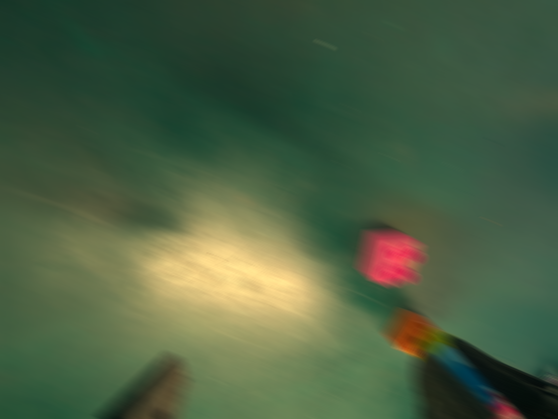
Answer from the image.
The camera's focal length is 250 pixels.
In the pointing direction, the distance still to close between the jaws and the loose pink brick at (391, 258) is 8 cm.
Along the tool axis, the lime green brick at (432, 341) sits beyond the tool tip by 8 cm.
